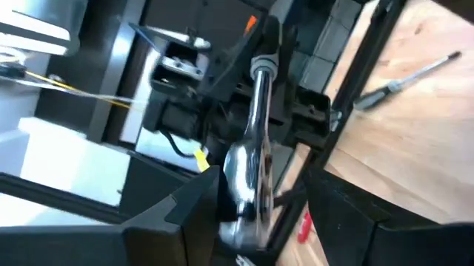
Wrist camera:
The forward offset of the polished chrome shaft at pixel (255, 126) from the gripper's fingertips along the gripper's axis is 0.023 m.
